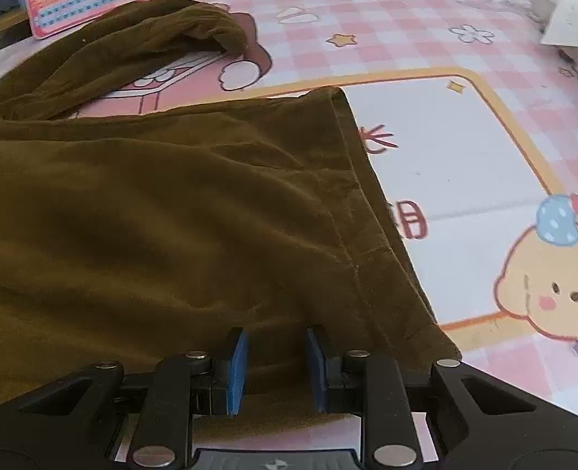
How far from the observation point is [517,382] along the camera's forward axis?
0.15m

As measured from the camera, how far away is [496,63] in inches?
11.47

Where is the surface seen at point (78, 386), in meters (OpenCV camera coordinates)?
(-0.045, 0.033, 0.077)

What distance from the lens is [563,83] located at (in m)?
0.27

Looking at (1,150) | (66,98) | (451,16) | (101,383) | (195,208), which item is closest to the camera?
(101,383)

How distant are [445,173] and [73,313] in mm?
207

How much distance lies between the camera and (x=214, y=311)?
157 mm

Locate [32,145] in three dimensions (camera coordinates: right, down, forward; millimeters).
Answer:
(-185, -66, 251)

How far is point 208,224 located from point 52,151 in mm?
142

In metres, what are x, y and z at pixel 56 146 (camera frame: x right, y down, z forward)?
(-0.160, -0.062, 0.246)

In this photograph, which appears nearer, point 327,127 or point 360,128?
point 327,127

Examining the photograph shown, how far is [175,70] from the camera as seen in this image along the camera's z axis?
330 millimetres

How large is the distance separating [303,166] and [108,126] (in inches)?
5.98

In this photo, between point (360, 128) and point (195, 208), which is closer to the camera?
point (195, 208)

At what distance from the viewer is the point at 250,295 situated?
0.531 feet

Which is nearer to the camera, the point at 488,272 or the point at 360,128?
the point at 488,272

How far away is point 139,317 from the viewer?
156 mm

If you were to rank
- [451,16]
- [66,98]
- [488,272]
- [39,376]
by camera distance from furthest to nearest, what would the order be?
[451,16]
[66,98]
[488,272]
[39,376]

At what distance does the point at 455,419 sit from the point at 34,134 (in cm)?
32.3

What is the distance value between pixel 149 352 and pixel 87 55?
0.31 meters

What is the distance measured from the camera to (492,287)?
0.18 meters

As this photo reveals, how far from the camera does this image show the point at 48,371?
143 millimetres

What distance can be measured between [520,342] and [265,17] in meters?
0.37
